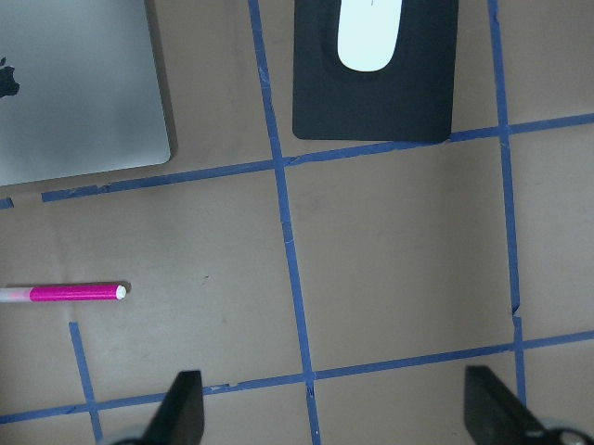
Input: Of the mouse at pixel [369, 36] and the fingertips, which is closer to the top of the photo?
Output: The mouse at pixel [369, 36]
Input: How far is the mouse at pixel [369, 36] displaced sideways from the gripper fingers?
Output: Right by 5.7cm
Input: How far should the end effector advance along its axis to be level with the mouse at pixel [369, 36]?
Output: 28.4cm
